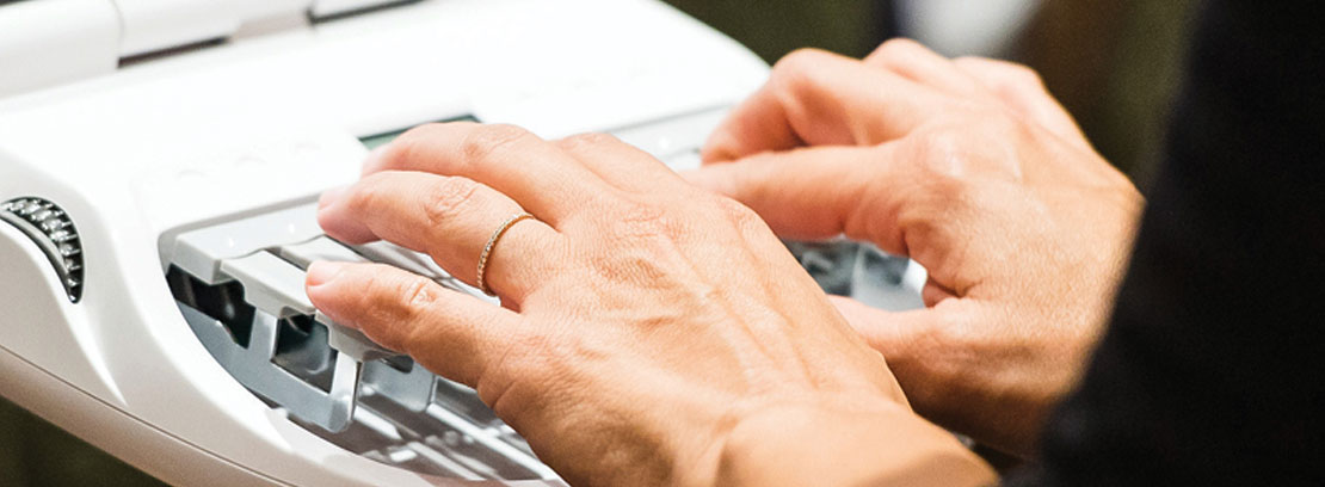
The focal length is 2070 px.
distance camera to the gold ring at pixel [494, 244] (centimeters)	44.3
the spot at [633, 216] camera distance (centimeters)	45.1
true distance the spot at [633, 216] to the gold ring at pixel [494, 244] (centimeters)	3.1
